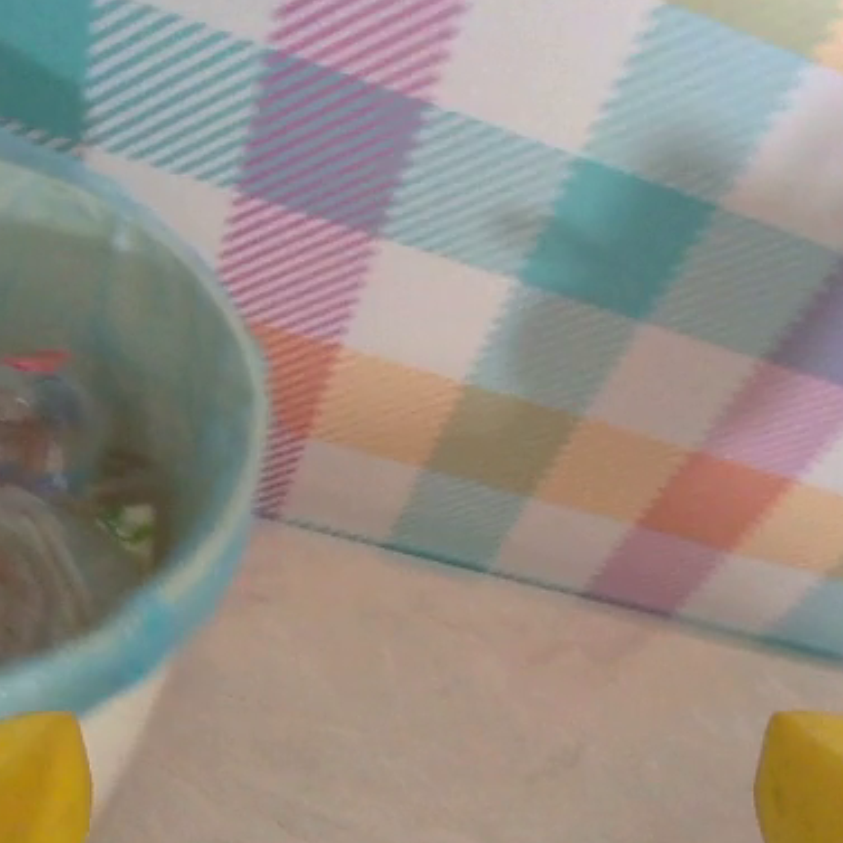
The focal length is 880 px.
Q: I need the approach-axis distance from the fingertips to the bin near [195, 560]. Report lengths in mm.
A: 158 millimeters
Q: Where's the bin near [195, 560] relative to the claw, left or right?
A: Left
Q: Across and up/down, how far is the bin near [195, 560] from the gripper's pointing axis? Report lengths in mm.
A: 69 millimeters to the left; 83 millimeters down
